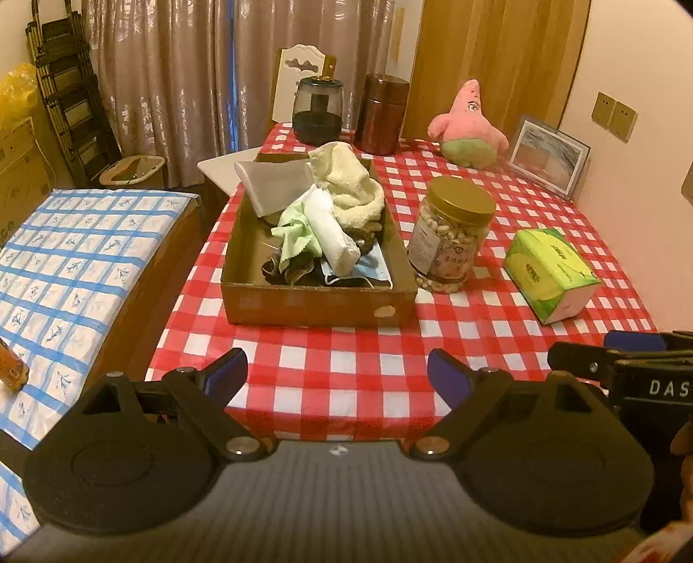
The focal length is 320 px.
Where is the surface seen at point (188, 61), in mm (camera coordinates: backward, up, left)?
(-1354, 1177, 826)

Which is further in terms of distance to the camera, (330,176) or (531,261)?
(330,176)

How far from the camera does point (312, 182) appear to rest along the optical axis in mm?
523

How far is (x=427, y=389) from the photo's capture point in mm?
321

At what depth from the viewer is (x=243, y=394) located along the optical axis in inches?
11.75

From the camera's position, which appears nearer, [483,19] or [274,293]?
[274,293]

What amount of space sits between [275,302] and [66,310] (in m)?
0.725

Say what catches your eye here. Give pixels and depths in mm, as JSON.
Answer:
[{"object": "pale yellow towel", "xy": [347, 182], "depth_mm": 461}, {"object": "blue face mask", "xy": [367, 273], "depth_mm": 425}, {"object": "table", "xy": [389, 346], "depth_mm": 363}, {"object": "pink star plush toy", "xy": [469, 125], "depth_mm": 688}, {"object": "shallow cardboard box", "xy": [312, 299], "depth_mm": 338}, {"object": "brown canister", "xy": [383, 112], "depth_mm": 687}]

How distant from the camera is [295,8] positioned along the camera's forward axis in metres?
1.181

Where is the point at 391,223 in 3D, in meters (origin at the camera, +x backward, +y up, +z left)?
(-0.444, 0.072, -0.075)

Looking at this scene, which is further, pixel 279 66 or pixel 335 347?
pixel 279 66

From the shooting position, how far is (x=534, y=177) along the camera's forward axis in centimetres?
74.2

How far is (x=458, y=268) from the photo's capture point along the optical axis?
0.406m

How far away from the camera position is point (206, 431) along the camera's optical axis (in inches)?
2.47

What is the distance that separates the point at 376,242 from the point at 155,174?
5.708 feet

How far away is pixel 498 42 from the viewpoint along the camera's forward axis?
627 mm

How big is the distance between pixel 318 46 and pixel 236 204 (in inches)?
53.08

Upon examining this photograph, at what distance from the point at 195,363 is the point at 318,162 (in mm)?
329
